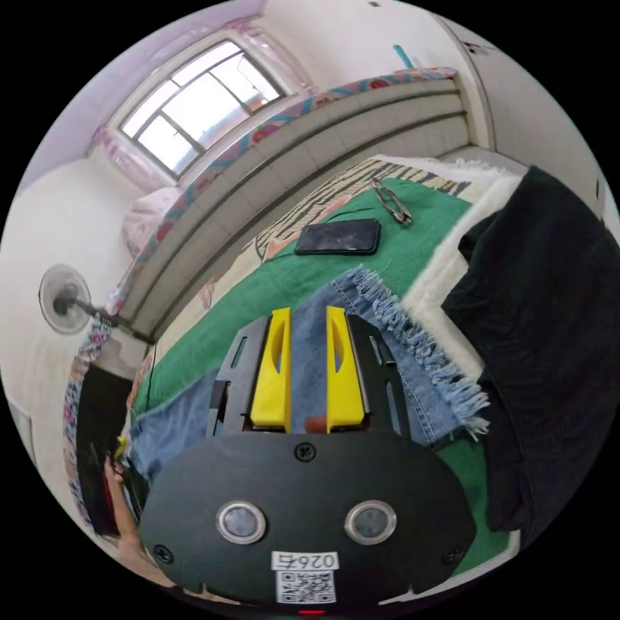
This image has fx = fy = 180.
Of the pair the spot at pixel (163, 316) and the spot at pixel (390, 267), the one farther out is the spot at pixel (163, 316).
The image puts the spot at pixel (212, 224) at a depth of 960 millimetres.
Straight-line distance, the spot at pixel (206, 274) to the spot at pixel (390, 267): 1290 millimetres.
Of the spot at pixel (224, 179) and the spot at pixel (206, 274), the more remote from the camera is the spot at pixel (206, 274).
